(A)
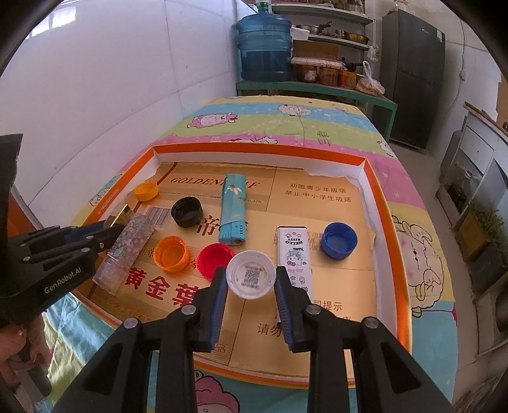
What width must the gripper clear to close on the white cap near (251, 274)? Probably around 30 mm.
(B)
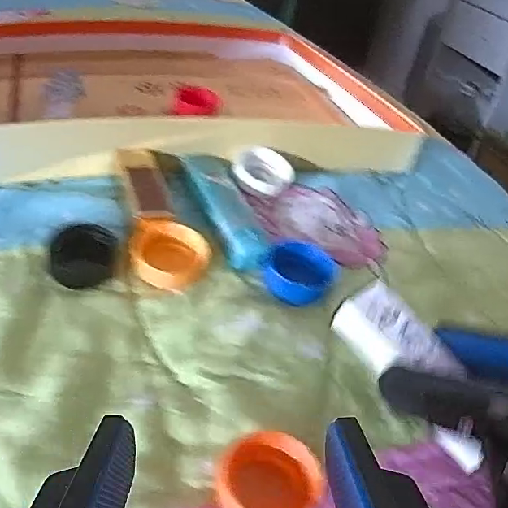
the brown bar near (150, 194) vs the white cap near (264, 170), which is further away The white cap is the farther one.
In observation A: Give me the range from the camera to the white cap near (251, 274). I'd estimate 119 mm.
